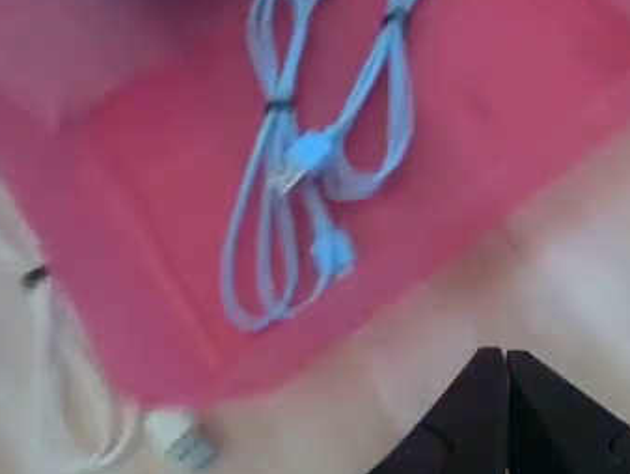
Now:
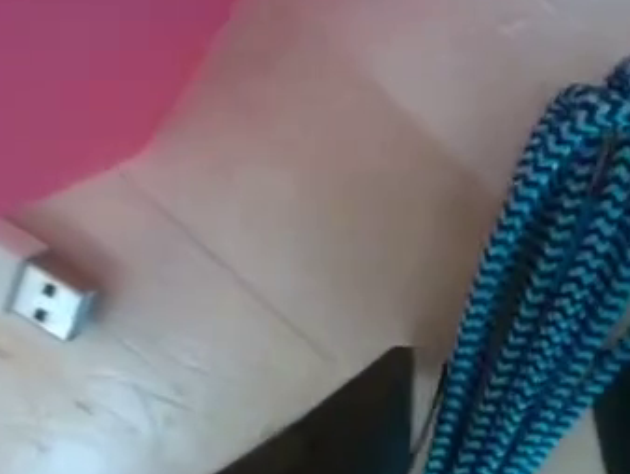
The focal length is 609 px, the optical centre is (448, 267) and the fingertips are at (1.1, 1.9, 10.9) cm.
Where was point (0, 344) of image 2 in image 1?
[147, 469]
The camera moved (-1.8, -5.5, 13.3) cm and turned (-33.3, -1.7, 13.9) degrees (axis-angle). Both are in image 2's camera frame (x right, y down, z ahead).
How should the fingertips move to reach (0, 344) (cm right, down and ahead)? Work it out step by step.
In image 1: (147, 469)
Lens distortion: small
Corrected for the turn = (147, 469) rotated by (33.3, 1.7, -13.9) degrees = (194, 169)
Disparity in x = 194 - 0 = 194 px
Pixels from centre = 194 - 448 = -254 px
Depth = (focal length · move right - pixels from centre · move ahead) / disparity = (609 · (-1.8) - (-254) · 13.3) / 194 = (-1096.2 - (-3378.2)) / 194 = 2282 / 194 = 11.8 cm
Right of the camera = (x - centre x) · depth / focal length = (0 - 448) · 11.8 / 609 = -8.7 cm
Down from the camera = (y - centre y) · depth / focal length = (344 - 267) · 11.8 / 609 = 1.5 cm
From the fingertips = (right, down, depth) - fingertips = (-8.7, 1.5, 11.8) - (1.1, 1.9, 10.9) = (-9.8, -0.4, 0.9) cm
Would the fingertips close on that exact spot? no
